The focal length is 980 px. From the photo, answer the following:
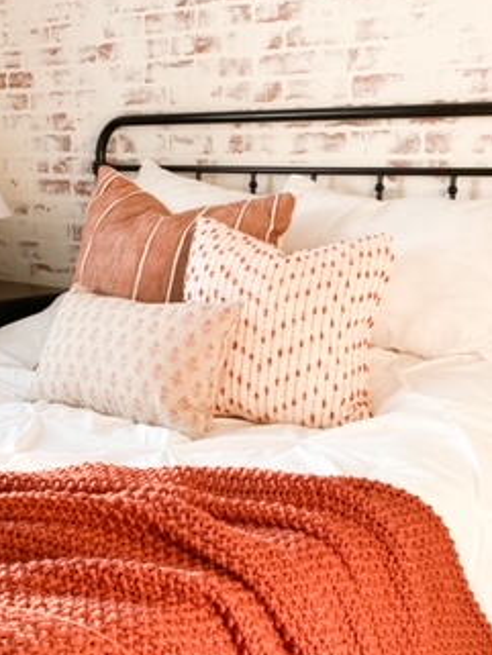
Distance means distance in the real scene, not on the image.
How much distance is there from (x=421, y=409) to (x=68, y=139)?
1.83m

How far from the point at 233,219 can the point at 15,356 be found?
2.02 feet

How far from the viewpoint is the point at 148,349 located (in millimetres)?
1728

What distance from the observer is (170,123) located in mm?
2797

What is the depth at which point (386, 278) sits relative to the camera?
5.89 feet

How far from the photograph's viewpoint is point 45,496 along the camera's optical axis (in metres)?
1.12

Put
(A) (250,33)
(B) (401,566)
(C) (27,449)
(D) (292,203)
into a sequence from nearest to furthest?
1. (B) (401,566)
2. (C) (27,449)
3. (D) (292,203)
4. (A) (250,33)

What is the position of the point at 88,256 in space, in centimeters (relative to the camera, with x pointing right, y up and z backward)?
(-35, 16, -219)

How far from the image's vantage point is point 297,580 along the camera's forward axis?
3.52 feet

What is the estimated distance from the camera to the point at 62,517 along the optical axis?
3.62ft

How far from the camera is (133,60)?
2.90 m

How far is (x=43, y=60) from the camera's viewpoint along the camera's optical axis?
124 inches

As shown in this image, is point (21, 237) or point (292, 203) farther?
point (21, 237)

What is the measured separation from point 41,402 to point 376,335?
27.2 inches

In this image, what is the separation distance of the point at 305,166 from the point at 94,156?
801 mm

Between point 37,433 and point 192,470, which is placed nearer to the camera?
point 192,470

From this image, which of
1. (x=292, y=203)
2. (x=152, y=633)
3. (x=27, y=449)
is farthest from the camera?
(x=292, y=203)

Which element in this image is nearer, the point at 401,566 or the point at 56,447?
the point at 401,566

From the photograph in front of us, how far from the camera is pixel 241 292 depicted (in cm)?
179

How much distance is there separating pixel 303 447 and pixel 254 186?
124 cm

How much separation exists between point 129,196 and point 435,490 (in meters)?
1.19

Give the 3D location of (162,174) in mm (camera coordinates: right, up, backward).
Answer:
(-223, 408, -2592)

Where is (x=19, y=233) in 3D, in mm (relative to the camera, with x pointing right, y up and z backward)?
(-760, 316, -3282)
